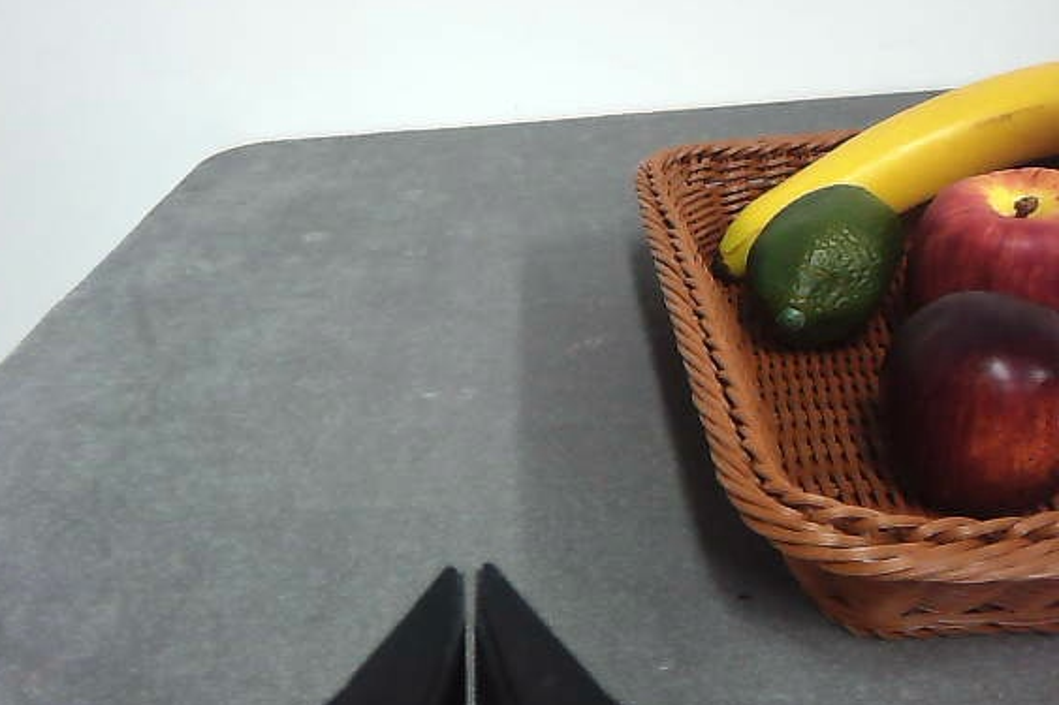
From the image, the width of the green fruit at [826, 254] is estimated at 5.2 centimeters.
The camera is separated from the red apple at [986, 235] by 30.0 centimeters.
